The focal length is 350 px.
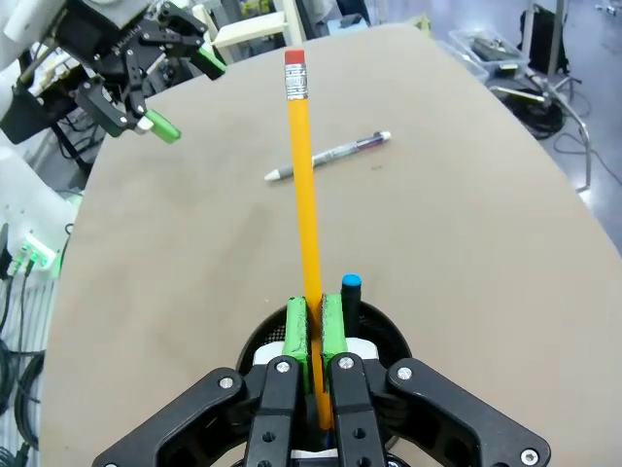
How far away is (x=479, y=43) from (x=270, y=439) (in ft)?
7.146

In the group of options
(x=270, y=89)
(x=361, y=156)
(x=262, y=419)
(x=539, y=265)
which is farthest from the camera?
(x=270, y=89)

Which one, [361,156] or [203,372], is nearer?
[203,372]

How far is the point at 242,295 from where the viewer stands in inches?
11.51

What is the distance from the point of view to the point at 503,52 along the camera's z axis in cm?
155.7

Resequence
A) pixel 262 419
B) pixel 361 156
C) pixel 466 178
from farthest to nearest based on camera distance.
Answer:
pixel 361 156 > pixel 466 178 > pixel 262 419

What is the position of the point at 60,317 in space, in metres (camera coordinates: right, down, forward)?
(-0.284, 0.086, 0.321)

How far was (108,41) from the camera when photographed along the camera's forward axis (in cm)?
23.0

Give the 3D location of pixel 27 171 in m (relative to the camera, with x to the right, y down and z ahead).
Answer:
(-0.531, -0.130, 0.496)

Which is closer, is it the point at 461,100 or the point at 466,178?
the point at 466,178

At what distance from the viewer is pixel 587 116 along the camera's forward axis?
1376 mm

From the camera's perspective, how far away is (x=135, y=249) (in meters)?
0.352

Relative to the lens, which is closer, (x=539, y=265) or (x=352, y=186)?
(x=539, y=265)

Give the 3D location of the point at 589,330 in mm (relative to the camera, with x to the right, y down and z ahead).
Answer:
(215, 69, 206)

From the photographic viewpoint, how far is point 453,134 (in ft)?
1.155

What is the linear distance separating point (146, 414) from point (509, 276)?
31.5 centimetres

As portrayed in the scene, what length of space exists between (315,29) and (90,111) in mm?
2320

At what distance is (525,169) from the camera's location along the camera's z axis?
0.305 m

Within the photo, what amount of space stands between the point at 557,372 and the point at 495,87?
66.57 inches

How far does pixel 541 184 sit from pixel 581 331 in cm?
15.1

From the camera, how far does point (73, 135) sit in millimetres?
2334

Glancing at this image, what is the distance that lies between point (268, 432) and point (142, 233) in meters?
0.344

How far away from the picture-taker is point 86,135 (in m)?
2.253
